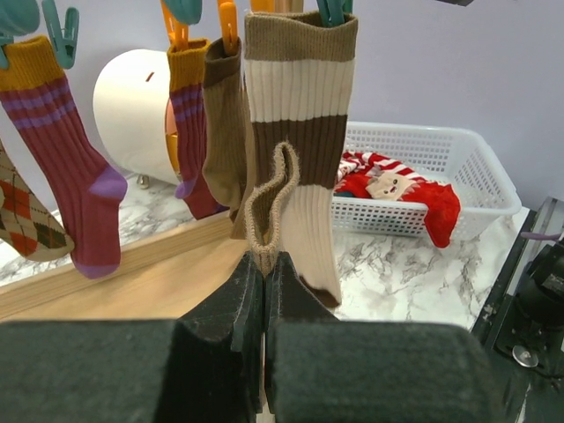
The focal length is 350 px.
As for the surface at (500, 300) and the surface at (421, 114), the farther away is the surface at (421, 114).
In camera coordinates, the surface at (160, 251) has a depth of 0.563 m.
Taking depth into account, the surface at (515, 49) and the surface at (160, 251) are 0.704 m apart.
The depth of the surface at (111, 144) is 0.629 m.
